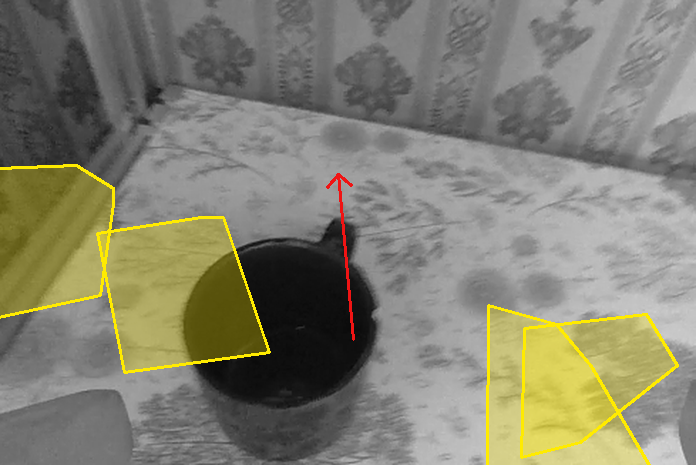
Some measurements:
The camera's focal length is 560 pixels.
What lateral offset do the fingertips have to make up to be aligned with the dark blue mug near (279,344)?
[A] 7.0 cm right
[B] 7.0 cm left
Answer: B
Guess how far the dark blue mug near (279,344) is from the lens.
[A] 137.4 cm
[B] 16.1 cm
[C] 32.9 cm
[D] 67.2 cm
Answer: C
